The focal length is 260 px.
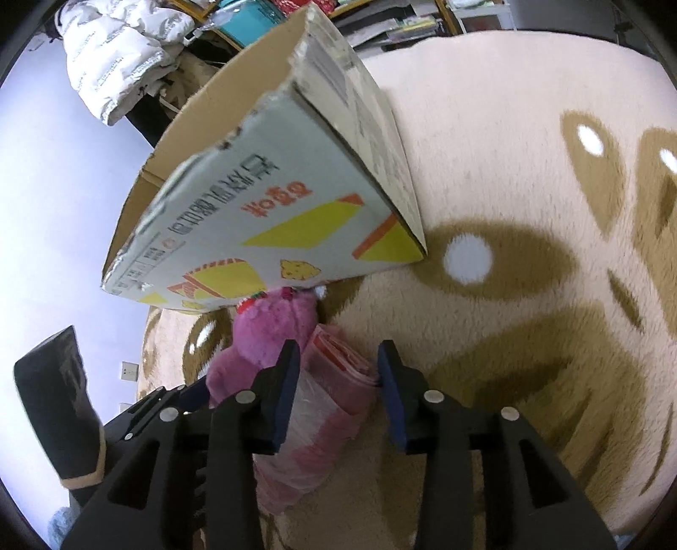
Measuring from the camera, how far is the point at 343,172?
2.81 inches

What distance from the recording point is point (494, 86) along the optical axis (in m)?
0.136

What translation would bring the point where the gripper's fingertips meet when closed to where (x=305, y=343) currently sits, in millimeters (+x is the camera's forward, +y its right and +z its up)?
(13, -19, 2)

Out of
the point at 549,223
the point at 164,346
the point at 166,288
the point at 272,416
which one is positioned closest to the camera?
the point at 272,416

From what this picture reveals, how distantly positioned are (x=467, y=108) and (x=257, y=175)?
6.72 inches

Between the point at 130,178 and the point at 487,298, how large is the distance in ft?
4.288

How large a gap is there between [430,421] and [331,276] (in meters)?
0.097

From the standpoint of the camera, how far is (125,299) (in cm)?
86.5

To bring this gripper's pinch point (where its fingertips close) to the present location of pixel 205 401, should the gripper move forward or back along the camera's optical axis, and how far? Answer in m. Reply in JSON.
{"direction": "forward", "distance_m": 0.035}

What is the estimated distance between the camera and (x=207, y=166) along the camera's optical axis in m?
0.061

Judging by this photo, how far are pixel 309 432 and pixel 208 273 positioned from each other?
9.9 centimetres

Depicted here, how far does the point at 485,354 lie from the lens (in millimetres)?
104

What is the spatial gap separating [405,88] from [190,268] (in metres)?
0.231

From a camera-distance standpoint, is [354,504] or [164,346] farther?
[164,346]

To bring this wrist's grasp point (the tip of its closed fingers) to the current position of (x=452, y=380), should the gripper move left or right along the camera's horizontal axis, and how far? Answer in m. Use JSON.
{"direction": "right", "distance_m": 0.053}

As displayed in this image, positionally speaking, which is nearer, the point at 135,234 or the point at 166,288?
the point at 135,234

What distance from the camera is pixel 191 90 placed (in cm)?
67.8

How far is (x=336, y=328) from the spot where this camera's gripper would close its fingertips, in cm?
2.2

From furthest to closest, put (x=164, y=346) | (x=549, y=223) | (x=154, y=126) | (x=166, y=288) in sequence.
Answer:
(x=154, y=126)
(x=164, y=346)
(x=166, y=288)
(x=549, y=223)

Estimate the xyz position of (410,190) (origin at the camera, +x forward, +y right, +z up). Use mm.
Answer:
(127, 38, 47)

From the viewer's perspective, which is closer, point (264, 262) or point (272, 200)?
point (272, 200)

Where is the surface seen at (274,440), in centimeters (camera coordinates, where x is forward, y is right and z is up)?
(6.6, -1.9, -4.8)

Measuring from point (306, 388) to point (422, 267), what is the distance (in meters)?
0.086

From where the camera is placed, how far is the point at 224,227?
9.3cm

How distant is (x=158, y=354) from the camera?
11.66 inches

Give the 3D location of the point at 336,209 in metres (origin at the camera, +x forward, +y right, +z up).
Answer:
(0.089, -0.001, 0.025)

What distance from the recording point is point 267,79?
14.6 cm
